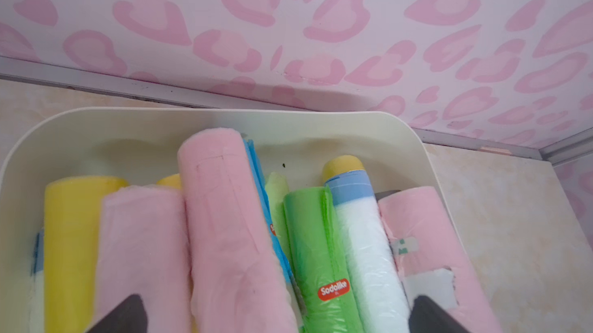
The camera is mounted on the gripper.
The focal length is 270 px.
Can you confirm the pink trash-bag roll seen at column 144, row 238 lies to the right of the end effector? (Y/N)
N
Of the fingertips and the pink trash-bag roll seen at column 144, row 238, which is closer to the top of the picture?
the pink trash-bag roll seen at column 144, row 238
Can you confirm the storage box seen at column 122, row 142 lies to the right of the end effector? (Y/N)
N
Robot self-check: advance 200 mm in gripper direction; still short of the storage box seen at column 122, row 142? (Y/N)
N
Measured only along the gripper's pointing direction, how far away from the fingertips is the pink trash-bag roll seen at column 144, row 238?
approx. 1.7 in
